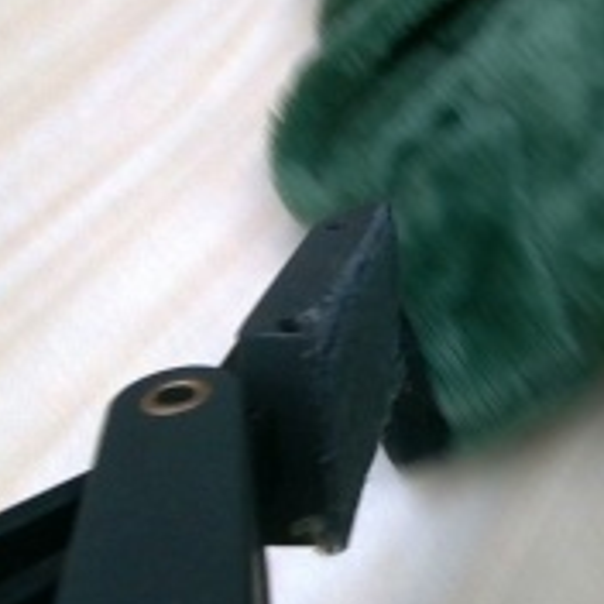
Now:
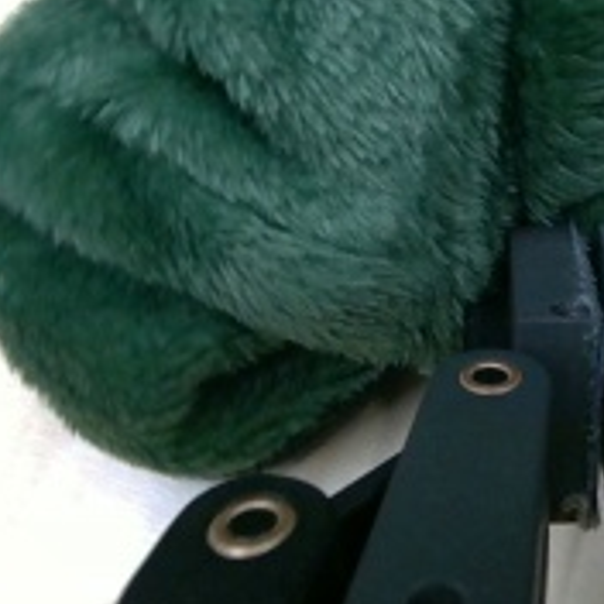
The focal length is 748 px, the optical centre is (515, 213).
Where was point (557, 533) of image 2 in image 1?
out of view
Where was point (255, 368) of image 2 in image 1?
on the gripper
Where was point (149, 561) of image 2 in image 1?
on the gripper
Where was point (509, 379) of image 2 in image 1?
on the gripper
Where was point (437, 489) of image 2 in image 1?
on the gripper
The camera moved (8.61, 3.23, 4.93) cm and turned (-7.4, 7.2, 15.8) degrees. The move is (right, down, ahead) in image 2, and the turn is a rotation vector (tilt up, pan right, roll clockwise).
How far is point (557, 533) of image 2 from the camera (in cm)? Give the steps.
Match in image 1: out of view, so can't triangulate
Depth by eye ≈ 10.4 cm
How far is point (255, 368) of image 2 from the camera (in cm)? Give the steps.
Match in image 1: it moves with the camera, so can't triangulate
Depth by eye ≈ 8.6 cm
